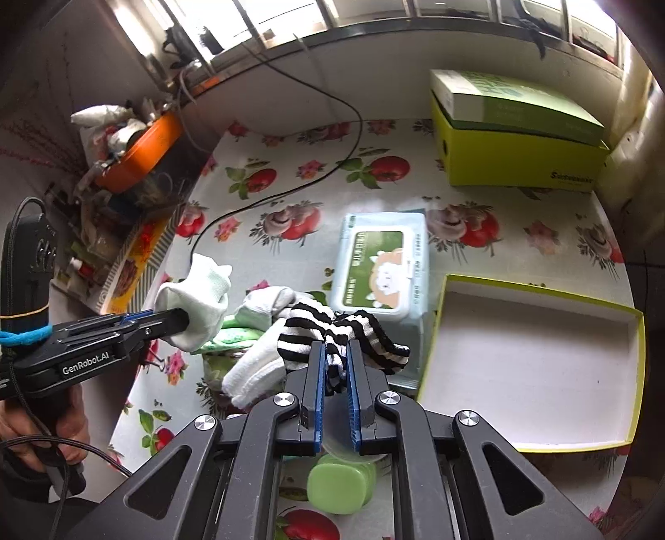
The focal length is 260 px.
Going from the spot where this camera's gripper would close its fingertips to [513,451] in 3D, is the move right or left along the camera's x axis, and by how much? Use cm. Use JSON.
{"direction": "right", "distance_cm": 4.9}

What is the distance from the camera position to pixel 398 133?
413 mm

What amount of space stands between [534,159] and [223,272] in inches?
15.79

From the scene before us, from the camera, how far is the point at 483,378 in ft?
0.673

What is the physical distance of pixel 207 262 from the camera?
195 millimetres

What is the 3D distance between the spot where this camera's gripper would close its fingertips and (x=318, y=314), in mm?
27

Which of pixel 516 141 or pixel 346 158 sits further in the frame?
pixel 346 158

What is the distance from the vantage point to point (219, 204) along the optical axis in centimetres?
46.0

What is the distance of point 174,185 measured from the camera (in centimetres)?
53.4

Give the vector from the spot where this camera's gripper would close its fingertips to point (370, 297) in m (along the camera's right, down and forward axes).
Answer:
(0.030, -0.024, 0.082)

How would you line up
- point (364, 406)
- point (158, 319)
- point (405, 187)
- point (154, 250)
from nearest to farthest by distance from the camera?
point (364, 406)
point (158, 319)
point (405, 187)
point (154, 250)

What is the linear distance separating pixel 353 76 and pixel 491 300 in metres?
0.428

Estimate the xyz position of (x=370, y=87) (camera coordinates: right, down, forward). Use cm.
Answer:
(7.1, -35.8, 36.4)

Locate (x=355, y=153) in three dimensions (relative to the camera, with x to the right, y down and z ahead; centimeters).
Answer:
(4.2, -23.0, 41.5)

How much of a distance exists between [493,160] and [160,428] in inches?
24.65

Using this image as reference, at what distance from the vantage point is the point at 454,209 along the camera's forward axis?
11.93 inches

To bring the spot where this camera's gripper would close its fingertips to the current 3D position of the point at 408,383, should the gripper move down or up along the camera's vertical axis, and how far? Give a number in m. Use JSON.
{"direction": "down", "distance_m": 0.052}

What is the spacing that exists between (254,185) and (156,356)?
1.215 ft

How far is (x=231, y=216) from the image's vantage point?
17.32 inches

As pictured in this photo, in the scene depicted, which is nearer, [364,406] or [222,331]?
[364,406]

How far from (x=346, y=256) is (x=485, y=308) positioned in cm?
15.7

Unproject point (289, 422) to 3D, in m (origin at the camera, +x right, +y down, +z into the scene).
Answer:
(-0.013, 0.044, 0.071)

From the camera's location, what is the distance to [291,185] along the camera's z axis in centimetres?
42.5

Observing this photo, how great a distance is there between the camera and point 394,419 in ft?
0.231

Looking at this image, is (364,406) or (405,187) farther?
(405,187)

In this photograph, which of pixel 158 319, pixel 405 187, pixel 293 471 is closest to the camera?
pixel 158 319

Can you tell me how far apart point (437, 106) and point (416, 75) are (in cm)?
11.8
